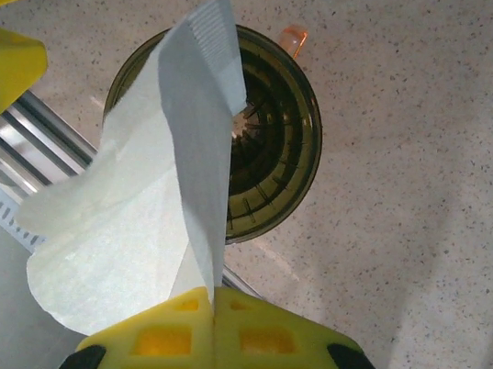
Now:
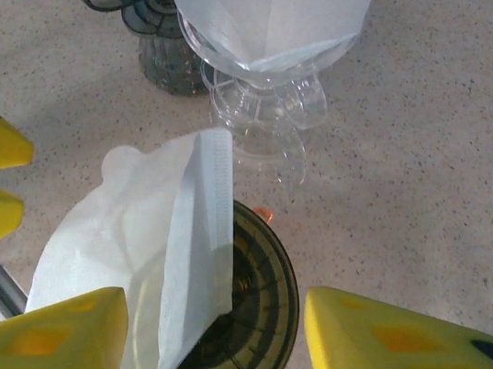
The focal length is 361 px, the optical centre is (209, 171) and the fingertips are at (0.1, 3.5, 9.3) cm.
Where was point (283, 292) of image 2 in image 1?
[307, 126]
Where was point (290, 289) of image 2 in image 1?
[314, 123]
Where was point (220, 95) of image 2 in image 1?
out of view
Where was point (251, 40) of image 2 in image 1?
out of view
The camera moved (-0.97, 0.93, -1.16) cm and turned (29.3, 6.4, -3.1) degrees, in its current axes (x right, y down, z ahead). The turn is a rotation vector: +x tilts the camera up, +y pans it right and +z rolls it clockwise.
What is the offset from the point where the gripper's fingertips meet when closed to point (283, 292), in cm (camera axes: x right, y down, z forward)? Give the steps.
Match in image 1: (307, 126)
Lens distortion: small
Without the rotation = (307, 126) rotated by (-29.3, -6.4, 3.1) degrees = (267, 322)
Shift in y = 322 − 292 = 30 px
Pixels from centre = 322 − 171 = 151 px
Depth = (focal length × move down − pixels from centre × move ahead) ÷ shift = (361 × 0.93 − 151 × (-1.16)) ÷ 30 = (335.73 − (-175.16)) ÷ 30 = 510.89 ÷ 30 = 17.0 cm
Right of the camera = (x − centre x) × depth ÷ focal length = (283 − 209) × 17.0 ÷ 361 = 3.5 cm
Down from the camera = (y − centre y) × depth ÷ focal length = (292 − 171) × 17.0 ÷ 361 = 5.7 cm
From the fingertips = (right, down, depth) − fingertips = (3.5, 5.7, 17.0) − (0.1, 3.5, 9.3) = (3.4, 2.2, 7.7) cm
Would closing now pinch that exact spot? no
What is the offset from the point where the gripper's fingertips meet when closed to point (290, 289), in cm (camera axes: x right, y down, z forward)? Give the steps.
Match in image 1: (314, 123)
Lens distortion: small
Without the rotation = (314, 123) rotated by (-29.3, -6.4, 3.1) degrees = (274, 319)
Shift in y = 319 − 289 = 30 px
Pixels from centre = 319 − 171 = 148 px
Depth = (focal length × move down − pixels from centre × move ahead) ÷ shift = (361 × 0.93 − 148 × (-1.16)) ÷ 30 = (335.73 − (-171.68)) ÷ 30 = 507.41 ÷ 30 = 16.9 cm
Right of the camera = (x − centre x) × depth ÷ focal length = (290 − 209) × 16.9 ÷ 361 = 3.8 cm
Down from the camera = (y − centre y) × depth ÷ focal length = (289 − 171) × 16.9 ÷ 361 = 5.5 cm
From the fingertips = (right, down, depth) − fingertips = (3.8, 5.5, 16.9) − (0.1, 3.5, 9.3) = (3.7, 2.0, 7.6) cm
Would closing now pinch that exact spot? no
